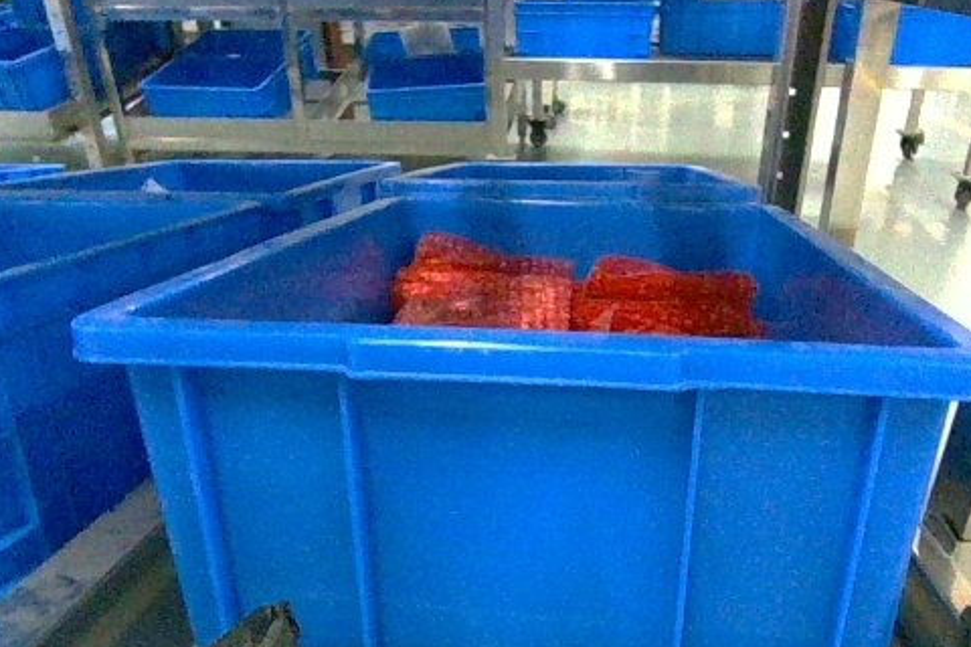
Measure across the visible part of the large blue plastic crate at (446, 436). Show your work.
Physical size ≈ 31.2 cm
Opposite edges: (144, 424), (932, 457)
Size in pixels = √((932 - 144)² + (457 - 424)²) = 789 px
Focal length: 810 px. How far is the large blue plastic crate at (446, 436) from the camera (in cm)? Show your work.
Distance from the camera = focal length × physical size / size in pixels = 810 × 31.2 / 789 = 32.0 cm
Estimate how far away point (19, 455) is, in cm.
42.6
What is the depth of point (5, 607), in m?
0.392
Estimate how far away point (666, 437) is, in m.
0.309
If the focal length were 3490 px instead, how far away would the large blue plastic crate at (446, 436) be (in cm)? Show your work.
Distance from the camera = focal length × physical size / size in pixels = 3490 × 31.2 / 789 = 138.0 cm
